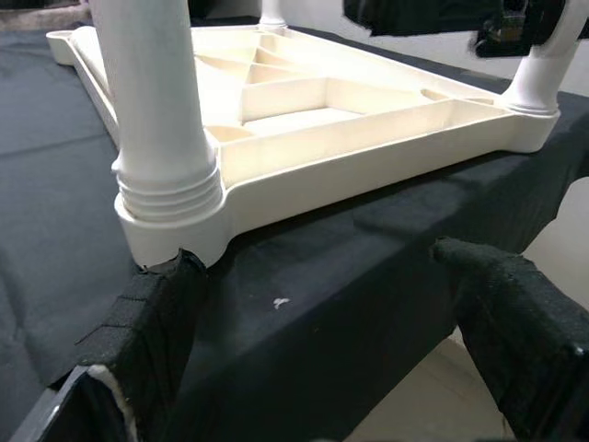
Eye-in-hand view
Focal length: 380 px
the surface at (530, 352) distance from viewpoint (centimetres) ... 6.6
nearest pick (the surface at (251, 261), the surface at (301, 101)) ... surface at (251, 261)
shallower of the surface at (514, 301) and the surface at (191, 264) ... surface at (514, 301)
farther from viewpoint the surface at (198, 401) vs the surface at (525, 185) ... surface at (525, 185)
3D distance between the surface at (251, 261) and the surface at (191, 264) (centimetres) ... 12.4
